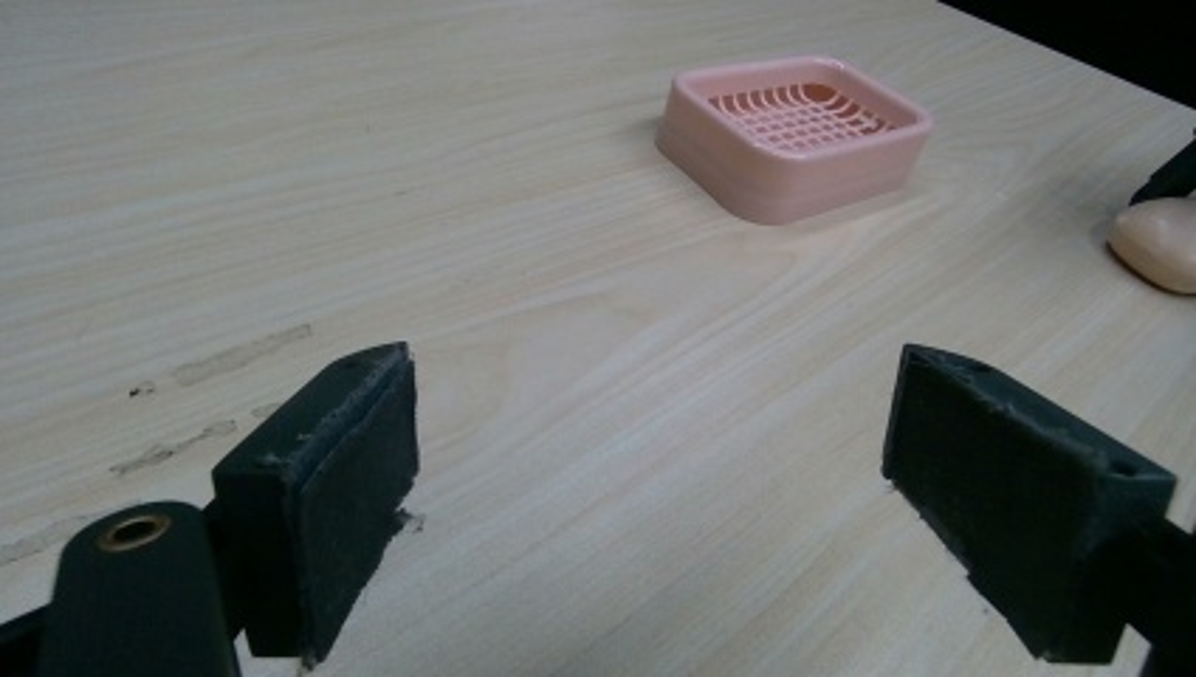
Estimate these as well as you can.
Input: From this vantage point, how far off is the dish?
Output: Around 30.3 centimetres
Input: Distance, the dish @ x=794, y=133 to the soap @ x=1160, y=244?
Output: Around 17.8 centimetres
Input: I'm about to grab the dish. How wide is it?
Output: Around 12.8 centimetres
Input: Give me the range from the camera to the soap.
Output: Around 28.7 centimetres
